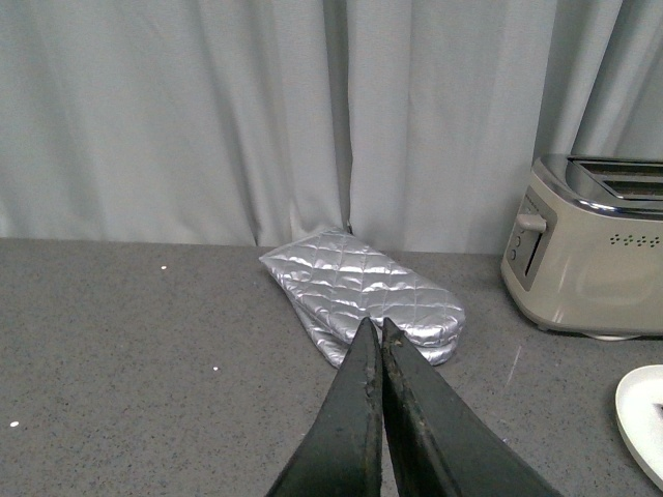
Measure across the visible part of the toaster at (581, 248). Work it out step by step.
True size ≈ 22.2 cm
Edge pixels: (581, 156), (581, 331)
Size in pixels = 331 − 156 = 175 px
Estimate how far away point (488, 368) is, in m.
0.472
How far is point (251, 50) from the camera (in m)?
0.528
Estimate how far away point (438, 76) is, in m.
0.531
